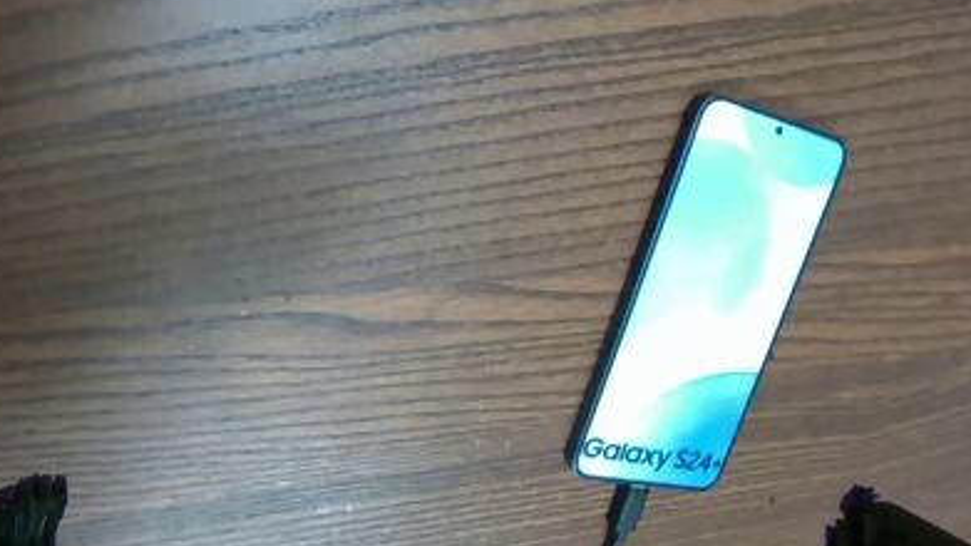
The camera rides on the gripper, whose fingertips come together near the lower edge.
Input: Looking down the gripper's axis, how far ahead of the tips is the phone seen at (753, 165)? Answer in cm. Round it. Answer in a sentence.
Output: Along the gripper's pointing direction, the phone lies ahead of the fingertips by 22cm.
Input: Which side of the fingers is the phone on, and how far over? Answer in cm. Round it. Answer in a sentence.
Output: Lining my fingers up with the phone takes a sideways move of 11cm to the right.
